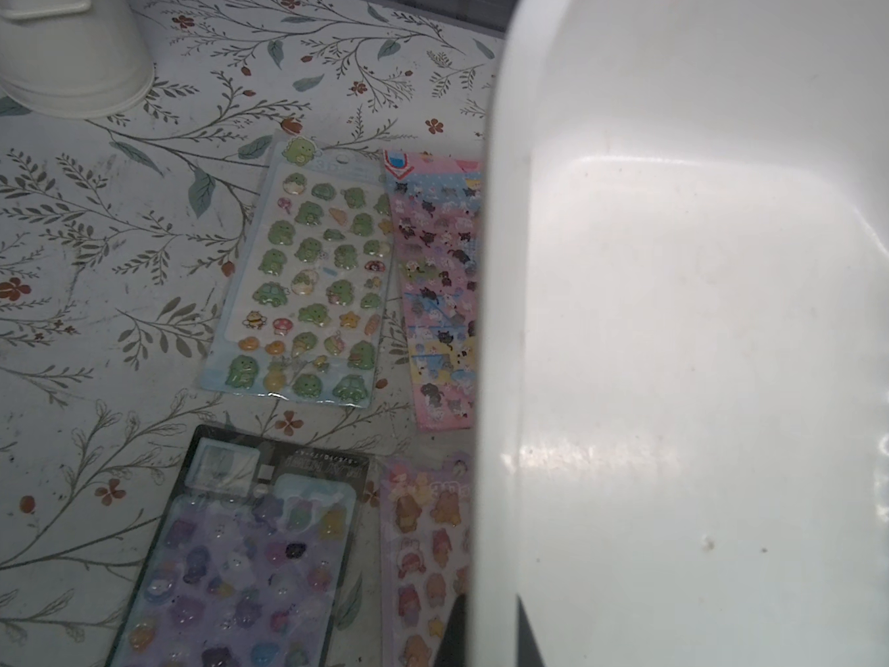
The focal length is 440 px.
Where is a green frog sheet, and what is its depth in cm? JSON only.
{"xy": [319, 279], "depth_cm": 29.8}
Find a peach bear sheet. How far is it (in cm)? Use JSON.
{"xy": [428, 572], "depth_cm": 24.4}
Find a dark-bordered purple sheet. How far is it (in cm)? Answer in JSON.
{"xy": [237, 601], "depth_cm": 21.7}
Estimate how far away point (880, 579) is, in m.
0.134
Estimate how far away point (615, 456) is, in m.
0.119
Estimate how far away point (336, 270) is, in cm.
30.4
